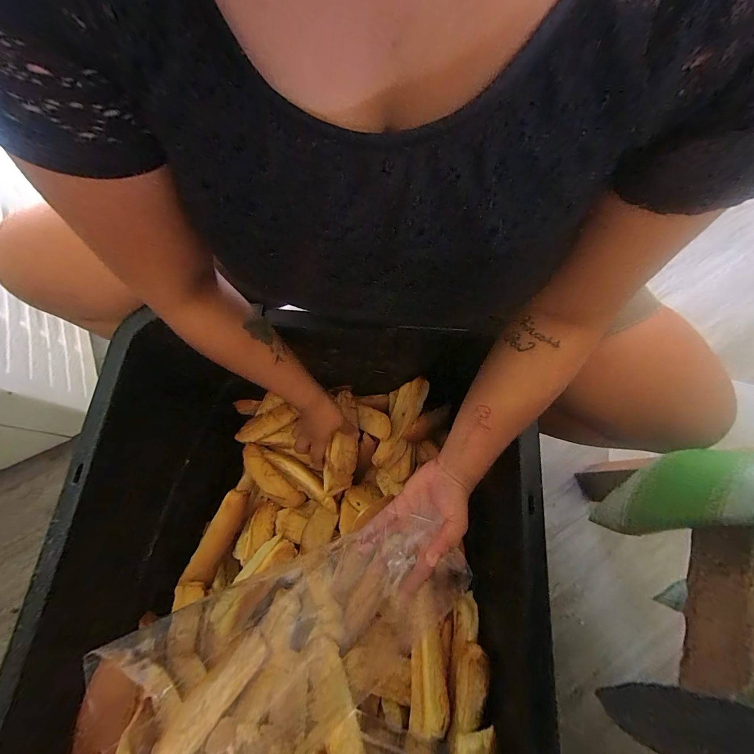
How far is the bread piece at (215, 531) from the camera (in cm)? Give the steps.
Edges: (244, 490), (194, 582)
Real size ~ 15.3 cm
Apparent size = sqrt((244 - 194)**2 + (582 - 490)**2) = 105 px
Focal length ~ 340 px
Depth = focal length * real size / apparent size = 340 * 15.3 / 105 = 49.5 cm
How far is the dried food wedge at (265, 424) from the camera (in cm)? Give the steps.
Edges: (236, 440), (293, 410)
Real size ~ 10.9 cm
Apparent size = sqrt((293 - 236)**2 + (440 - 410)**2) = 64 px
Depth = focal length * real size / apparent size = 340 * 10.9 / 64 = 57.9 cm
